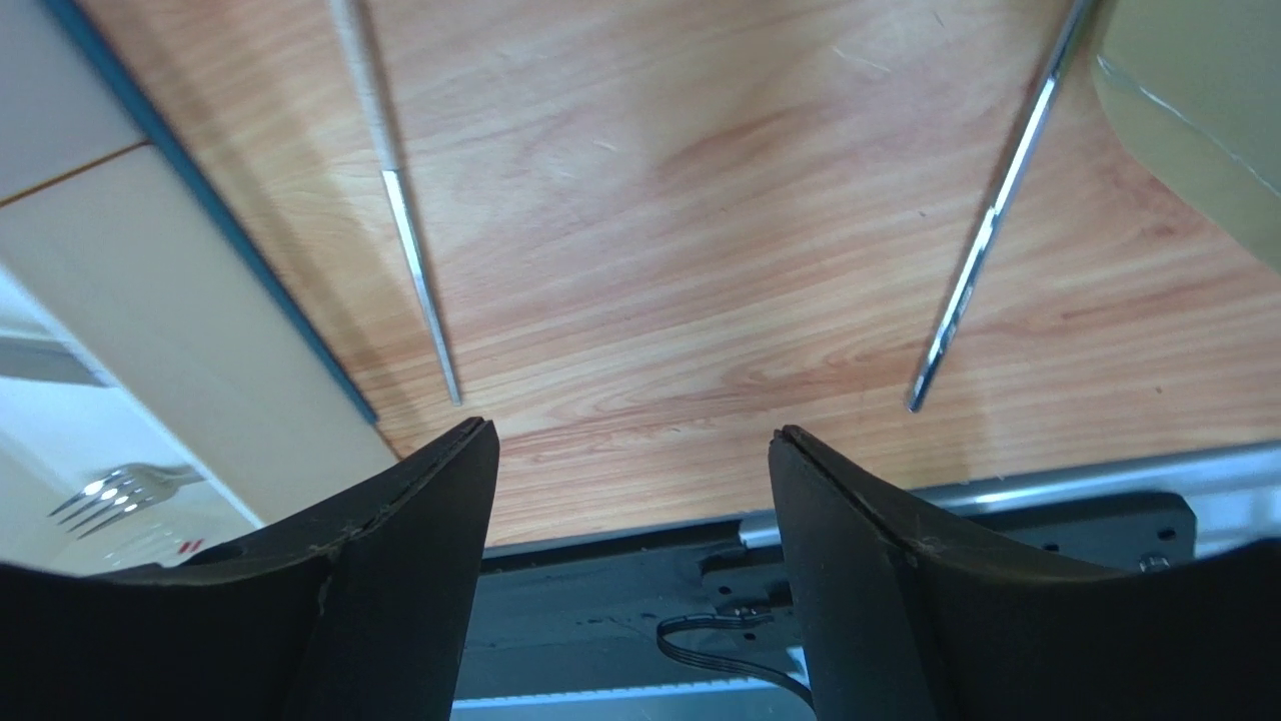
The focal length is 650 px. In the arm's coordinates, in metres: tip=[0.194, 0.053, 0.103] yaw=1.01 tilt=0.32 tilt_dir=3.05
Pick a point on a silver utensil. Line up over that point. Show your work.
Silver utensil: pixel (1056, 66)
Going straight down, the gripper lands at: (671, 261)
Offset right in the picture ≈ 0.103 m
Offset up in the picture ≈ 0.065 m
Picture right, in the arm's axes = (cos(yaw), sin(yaw)) = (cos(1.01), sin(1.01)) = (0.532, 0.847)
Picture up, in the arm's axes = (-sin(yaw), cos(yaw)) = (-0.847, 0.532)
Move = offset right × picture right + offset up × picture up = 0.103 × (0.532, 0.847) + 0.065 × (-0.847, 0.532) = (0.000, 0.122) m
New position = tip + move = (0.194, 0.053) + (0.000, 0.122) = (0.194, 0.175) m
Distance to move = √(0.000² + 0.122²) = 0.122 m
Lined up before the move (within 0.02 m)? 0.122 ≥ 0.02, so no
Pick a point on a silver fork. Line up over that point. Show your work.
Silver fork: pixel (140, 484)
Going straight down, the gripper lands at: (671, 261)
Offset right in the picture ≈ -0.280 m
Offset up in the picture ≈ -0.144 m
Picture right, in the arm's axes = (cos(yaw), sin(yaw)) = (cos(1.01), sin(1.01)) = (0.532, 0.847)
Picture up, in the arm's axes = (-sin(yaw), cos(yaw)) = (-0.847, 0.532)
Move = offset right × picture right + offset up × picture up = -0.280 × (0.532, 0.847) + (-0.144) × (-0.847, 0.532) = (-0.027, -0.314) m
New position = tip + move = (0.194, 0.053) + (-0.027, -0.314) = (0.167, -0.261) m
Distance to move = √((-0.027)² + (-0.314)²) = 0.315 m
Lined up before the move (within 0.02 m)? 0.315 ≥ 0.02, so no
